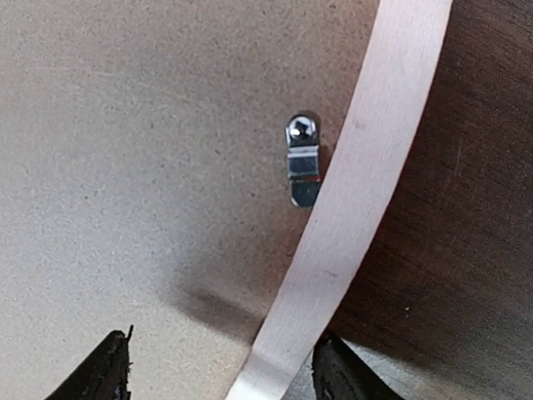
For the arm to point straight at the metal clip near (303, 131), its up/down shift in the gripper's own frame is 2 inches up.
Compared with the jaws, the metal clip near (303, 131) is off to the right.
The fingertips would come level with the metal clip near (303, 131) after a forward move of 1 inch.
